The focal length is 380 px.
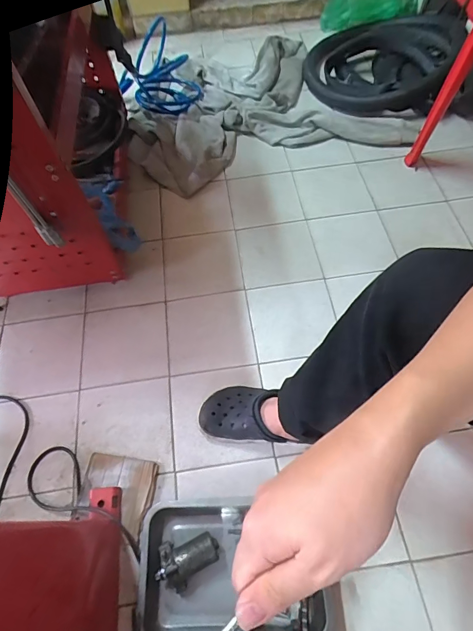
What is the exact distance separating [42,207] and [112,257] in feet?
0.60

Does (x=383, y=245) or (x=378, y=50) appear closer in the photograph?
(x=383, y=245)

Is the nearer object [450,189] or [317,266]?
[317,266]

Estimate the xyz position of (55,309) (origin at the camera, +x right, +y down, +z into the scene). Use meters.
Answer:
(-0.465, -0.017, 0.968)

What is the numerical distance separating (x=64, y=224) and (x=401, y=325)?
2.124 ft

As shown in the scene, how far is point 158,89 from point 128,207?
0.62m

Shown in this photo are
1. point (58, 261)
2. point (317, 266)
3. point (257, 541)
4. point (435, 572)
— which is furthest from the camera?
point (317, 266)

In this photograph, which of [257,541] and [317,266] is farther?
[317,266]

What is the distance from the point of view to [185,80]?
4.507ft

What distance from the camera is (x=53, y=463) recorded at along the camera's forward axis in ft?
2.54

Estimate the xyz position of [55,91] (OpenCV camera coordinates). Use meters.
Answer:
(-0.348, -0.431, 0.725)

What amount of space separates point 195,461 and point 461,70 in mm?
1086

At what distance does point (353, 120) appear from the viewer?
1.25 m

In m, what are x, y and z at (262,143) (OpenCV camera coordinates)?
(0.085, -0.560, 1.229)

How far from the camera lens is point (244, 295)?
3.098 ft

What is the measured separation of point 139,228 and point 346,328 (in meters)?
0.75

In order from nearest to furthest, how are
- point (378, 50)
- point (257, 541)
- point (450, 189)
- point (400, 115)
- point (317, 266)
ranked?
point (257, 541) < point (317, 266) < point (450, 189) < point (400, 115) < point (378, 50)

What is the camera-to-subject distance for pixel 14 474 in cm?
77.6

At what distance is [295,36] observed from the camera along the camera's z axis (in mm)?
1591

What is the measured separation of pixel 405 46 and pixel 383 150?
1.602 ft

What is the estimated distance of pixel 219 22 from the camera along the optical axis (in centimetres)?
170.9

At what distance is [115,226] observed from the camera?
88.2 cm

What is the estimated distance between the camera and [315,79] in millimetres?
1412
